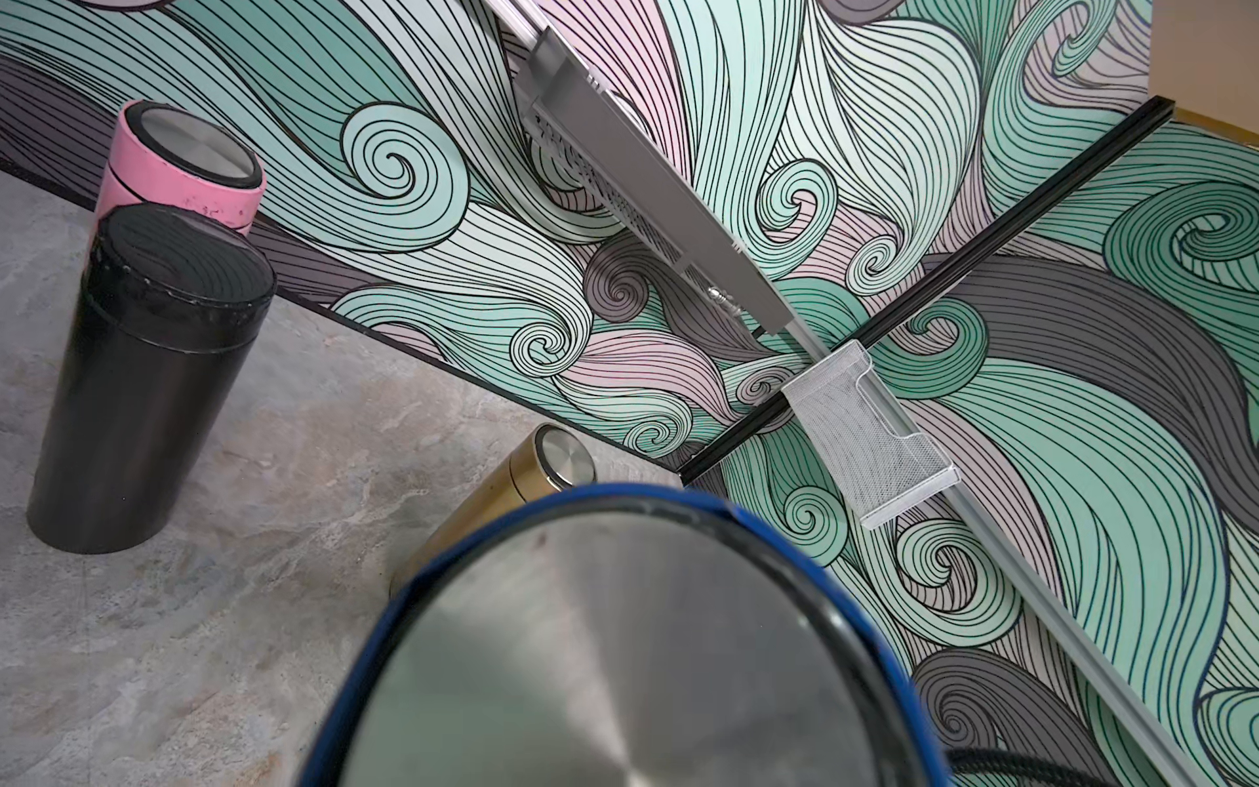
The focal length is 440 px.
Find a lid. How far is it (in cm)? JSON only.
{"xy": [181, 280], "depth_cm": 19.9}
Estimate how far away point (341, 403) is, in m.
0.488
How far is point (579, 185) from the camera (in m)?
0.566
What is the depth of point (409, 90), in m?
0.453
